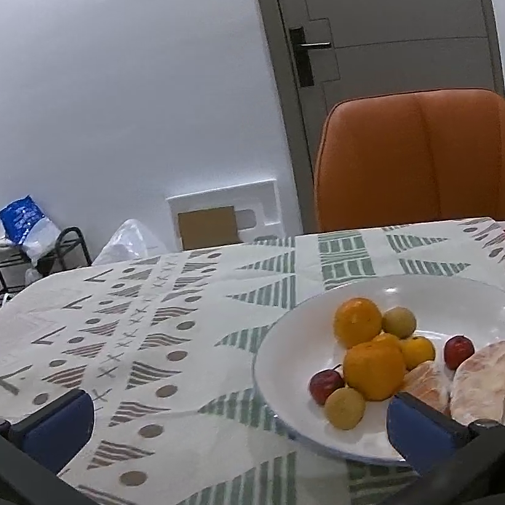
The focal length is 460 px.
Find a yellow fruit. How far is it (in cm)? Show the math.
Pixel: (355, 318)
Opposite edges: (333, 329), (380, 312)
Size in pixels = √((380 - 333)² + (329 - 312)²) = 50 px
Actual size ≈ 3.9 cm
Distance = focal length · actual size / size in pixels = 460 · 3.9 / 50 = 35.9 cm
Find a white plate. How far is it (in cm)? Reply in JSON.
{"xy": [301, 345], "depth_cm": 35.5}
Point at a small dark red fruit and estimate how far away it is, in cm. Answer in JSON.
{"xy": [458, 349], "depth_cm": 30.1}
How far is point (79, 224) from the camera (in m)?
2.075
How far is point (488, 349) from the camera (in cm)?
28.3
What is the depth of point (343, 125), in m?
0.784
